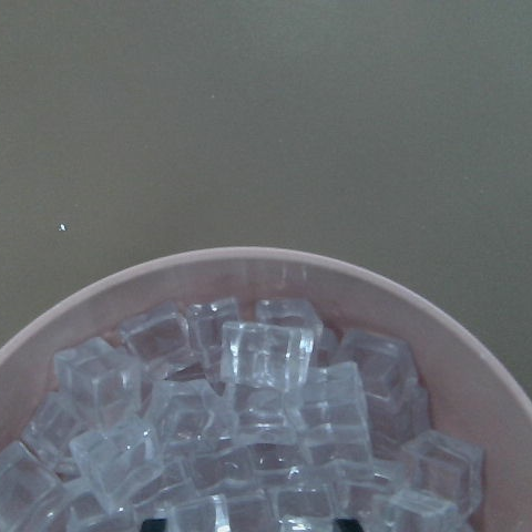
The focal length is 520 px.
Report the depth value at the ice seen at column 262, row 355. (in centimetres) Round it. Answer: 18 cm.
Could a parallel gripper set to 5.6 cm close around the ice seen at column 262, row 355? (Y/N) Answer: Y.
